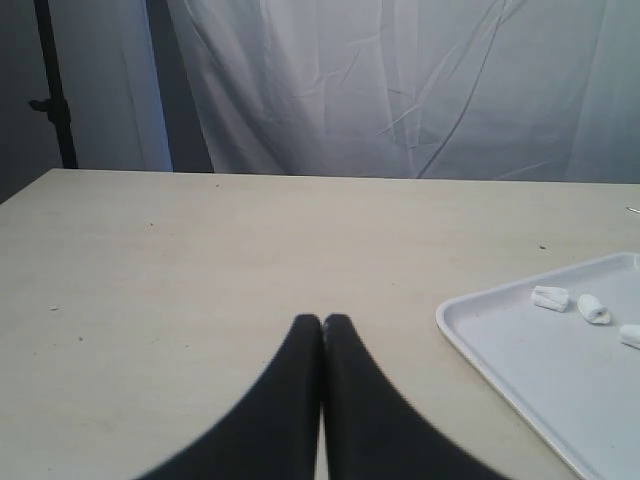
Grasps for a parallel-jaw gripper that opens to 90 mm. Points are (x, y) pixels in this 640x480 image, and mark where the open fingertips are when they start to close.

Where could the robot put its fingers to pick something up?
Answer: [[577, 290], [606, 337]]

